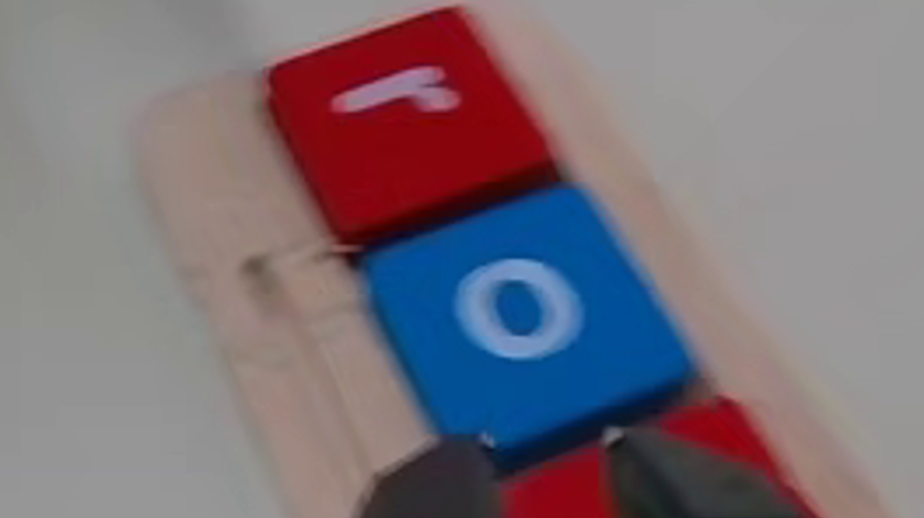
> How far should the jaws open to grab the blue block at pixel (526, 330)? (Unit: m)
about 0.032 m
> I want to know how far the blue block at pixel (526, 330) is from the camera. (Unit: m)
about 0.170 m
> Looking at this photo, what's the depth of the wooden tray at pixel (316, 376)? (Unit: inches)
about 6.8 in
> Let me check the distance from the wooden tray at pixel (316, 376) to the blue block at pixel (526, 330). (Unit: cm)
about 2.7 cm
